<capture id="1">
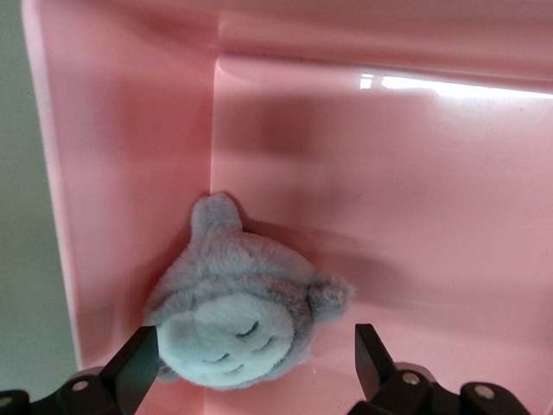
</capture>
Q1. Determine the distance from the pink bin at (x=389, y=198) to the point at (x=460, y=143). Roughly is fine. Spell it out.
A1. forty-two millimetres

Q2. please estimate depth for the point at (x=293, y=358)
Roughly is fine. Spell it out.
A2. one hundred seventy millimetres

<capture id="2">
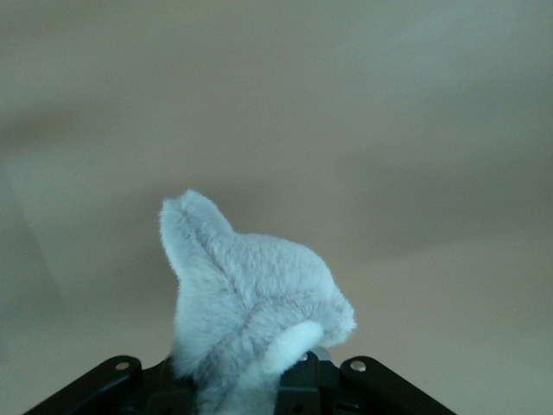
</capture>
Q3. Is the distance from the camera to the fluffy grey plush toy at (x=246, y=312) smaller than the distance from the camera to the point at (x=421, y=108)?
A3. yes

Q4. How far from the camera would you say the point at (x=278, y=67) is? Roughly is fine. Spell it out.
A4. three hundred twelve millimetres

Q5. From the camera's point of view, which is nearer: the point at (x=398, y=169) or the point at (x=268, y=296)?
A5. the point at (x=268, y=296)

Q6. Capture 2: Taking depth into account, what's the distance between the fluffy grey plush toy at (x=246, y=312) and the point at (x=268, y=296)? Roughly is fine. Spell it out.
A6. nine millimetres

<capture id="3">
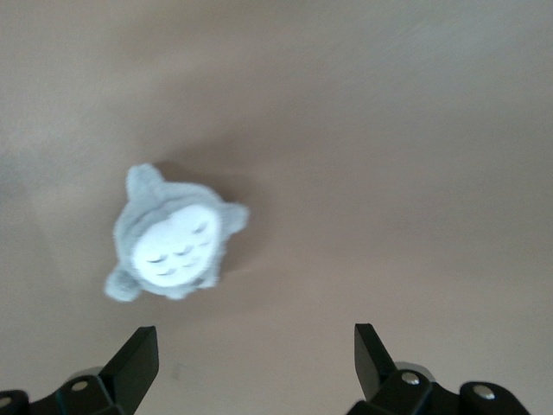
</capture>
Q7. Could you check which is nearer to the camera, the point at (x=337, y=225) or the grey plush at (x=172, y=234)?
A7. the grey plush at (x=172, y=234)

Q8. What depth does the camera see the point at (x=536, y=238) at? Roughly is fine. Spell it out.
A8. three hundred two millimetres

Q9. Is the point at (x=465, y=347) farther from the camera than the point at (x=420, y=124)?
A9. yes

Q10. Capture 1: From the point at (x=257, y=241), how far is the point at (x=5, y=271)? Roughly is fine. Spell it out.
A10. two hundred sixty-five millimetres

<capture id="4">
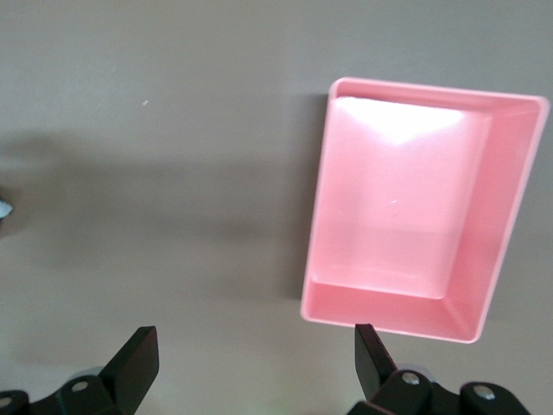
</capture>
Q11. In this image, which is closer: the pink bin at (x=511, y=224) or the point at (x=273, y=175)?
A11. the pink bin at (x=511, y=224)

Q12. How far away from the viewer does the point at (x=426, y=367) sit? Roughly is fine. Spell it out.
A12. five hundred seventy-four millimetres

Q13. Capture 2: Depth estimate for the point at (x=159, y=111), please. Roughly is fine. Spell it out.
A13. three hundred twenty-nine millimetres

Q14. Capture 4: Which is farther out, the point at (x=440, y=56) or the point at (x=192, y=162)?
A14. the point at (x=192, y=162)

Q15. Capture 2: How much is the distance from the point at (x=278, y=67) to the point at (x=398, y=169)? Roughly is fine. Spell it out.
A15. one hundred fifty-three millimetres

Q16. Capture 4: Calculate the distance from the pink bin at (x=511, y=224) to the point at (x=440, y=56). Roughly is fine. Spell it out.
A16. two hundred forty millimetres

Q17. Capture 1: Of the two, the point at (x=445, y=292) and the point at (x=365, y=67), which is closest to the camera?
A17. the point at (x=365, y=67)

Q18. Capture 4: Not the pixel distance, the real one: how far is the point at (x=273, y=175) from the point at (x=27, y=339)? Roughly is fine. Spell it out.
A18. five hundred ninety-one millimetres

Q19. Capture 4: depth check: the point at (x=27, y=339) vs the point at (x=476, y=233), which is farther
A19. the point at (x=27, y=339)

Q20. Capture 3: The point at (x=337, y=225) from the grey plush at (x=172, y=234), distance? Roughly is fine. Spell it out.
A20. one hundred forty-two millimetres

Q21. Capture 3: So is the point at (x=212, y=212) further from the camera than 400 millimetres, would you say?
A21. no

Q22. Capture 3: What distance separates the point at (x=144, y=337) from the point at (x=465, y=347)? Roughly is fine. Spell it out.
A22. three hundred twenty-one millimetres

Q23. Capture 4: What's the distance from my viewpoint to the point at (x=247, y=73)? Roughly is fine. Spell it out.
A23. four hundred eighty-three millimetres

